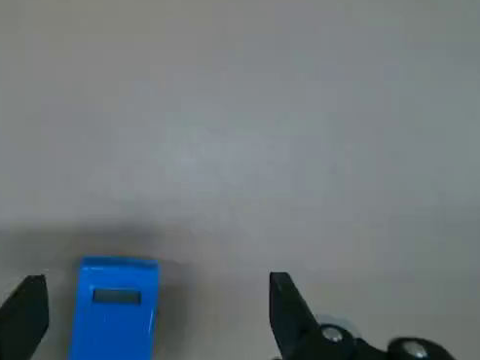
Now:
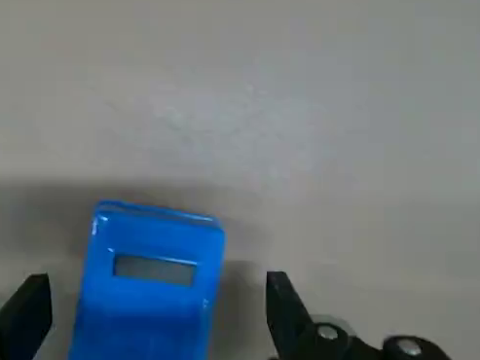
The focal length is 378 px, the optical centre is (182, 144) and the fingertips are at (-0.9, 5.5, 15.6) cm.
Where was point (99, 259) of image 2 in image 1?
[85, 293]
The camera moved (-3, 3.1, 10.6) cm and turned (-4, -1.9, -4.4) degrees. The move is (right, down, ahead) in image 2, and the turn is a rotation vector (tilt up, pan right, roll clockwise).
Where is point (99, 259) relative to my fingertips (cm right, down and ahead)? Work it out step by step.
Same point in image 1: (85, 293)
Lens distortion: small
With the camera's turn undone = (85, 293) rotated by (4, 1.9, 4.4) degrees = (91, 255)
Shift in x = 91 - 99 = -8 px, too small to triangulate
Depth by eye ≈ 14.2 cm
Right of the camera = (x - centre x) × depth / focal length = (99 - 182) × 14.2 / 378 = -3.1 cm
Down from the camera = (y - centre y) × depth / focal length = (259 - 144) × 14.2 / 378 = 4.3 cm
Offset = (right, down, depth) - fingertips = (-3.1, 4.3, 14.2) - (-0.9, 5.5, 15.6) = (-2.2, -1.2, -1.4) cm
Between the fingers? maybe
